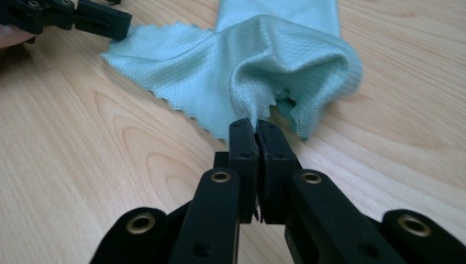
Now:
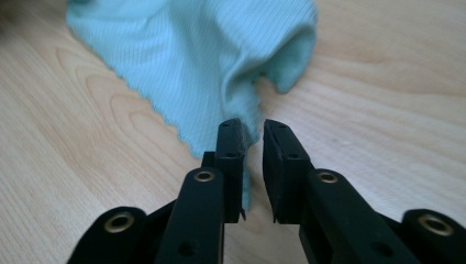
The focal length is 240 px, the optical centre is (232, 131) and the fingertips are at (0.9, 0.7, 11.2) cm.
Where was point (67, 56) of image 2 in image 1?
[105, 101]
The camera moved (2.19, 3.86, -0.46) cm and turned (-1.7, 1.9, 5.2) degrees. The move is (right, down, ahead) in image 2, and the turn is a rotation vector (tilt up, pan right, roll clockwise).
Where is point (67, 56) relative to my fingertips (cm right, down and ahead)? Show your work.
Same point in image 1: (105, 101)
Lens distortion: small
With the camera's turn undone = (105, 101) rotated by (1.7, -1.9, -5.2) degrees = (92, 105)
Parallax in y = 105 - 56 = 49 px
Pixels from centre = 105 - 131 = -26 px
Depth = (focal length * move down - pixels from centre * move ahead) / parallax = (240 * 3.86 - (-26) * (-0.46)) / 49 = (926.4 - 11.96) / 49 = 914.44 / 49 = 18.7 cm
Right of the camera ~ -13.0 cm
Down from the camera ~ -5.9 cm
From the fingertips = (right, down, depth) - fingertips = (-13.0, -5.9, 18.7) - (0.9, 0.7, 11.2) = (-13.9, -6.6, 7.5) cm
Would closing now pinch that exact spot? no
